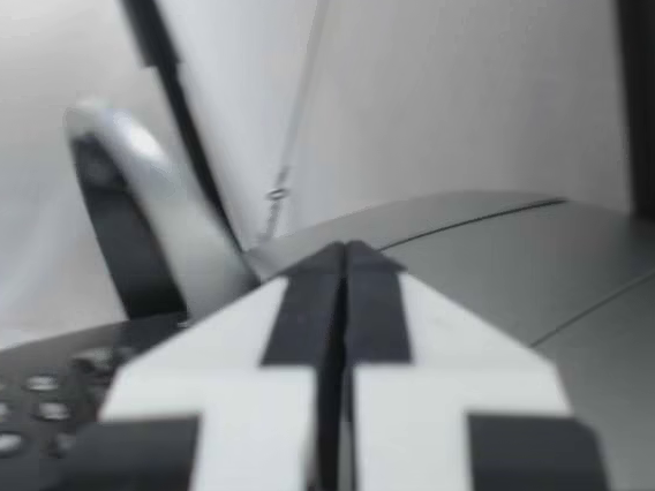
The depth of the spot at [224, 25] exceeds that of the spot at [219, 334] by 58.5 cm.
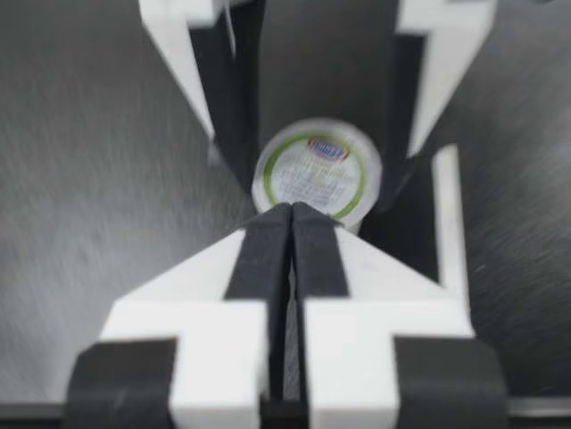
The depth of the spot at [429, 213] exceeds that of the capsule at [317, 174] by 3.7 cm.
